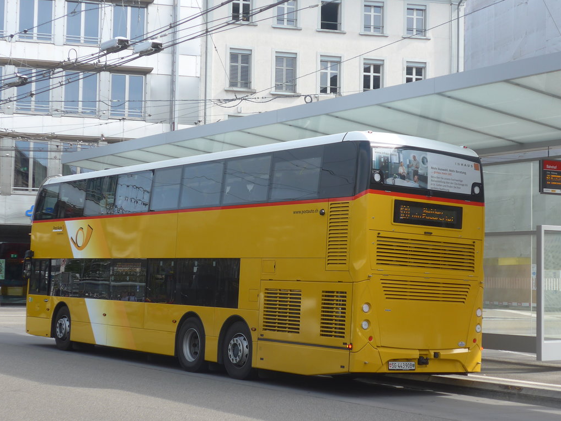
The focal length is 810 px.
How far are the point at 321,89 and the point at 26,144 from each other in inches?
578

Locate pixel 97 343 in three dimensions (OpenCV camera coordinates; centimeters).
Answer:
(-401, 291, 1774)

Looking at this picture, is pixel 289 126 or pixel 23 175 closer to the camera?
pixel 289 126

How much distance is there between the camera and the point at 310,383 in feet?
44.9

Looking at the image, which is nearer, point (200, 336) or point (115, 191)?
point (200, 336)

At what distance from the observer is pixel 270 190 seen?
518 inches

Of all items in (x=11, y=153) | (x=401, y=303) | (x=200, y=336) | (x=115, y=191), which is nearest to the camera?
(x=401, y=303)

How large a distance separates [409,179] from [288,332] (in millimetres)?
2995

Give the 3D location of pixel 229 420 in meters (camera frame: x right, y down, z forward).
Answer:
(-0.58, 2.36, 9.09)

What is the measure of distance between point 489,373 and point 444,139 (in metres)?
4.89

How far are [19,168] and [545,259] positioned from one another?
30021 mm

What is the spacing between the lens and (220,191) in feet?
46.9

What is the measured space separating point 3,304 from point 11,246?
3.19 meters

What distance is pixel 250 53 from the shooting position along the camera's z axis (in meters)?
40.3

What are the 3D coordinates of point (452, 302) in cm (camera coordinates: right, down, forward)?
(259, 139, 1228)

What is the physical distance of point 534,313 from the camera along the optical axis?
15967 mm

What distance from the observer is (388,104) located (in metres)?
14.0

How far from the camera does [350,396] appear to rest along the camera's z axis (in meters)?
12.0

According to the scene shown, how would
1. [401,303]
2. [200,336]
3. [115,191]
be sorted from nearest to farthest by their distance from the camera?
1. [401,303]
2. [200,336]
3. [115,191]

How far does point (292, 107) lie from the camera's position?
15899 millimetres

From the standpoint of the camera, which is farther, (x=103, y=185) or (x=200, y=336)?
(x=103, y=185)

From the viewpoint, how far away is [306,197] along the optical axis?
40.9 ft

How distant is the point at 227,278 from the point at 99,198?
524cm
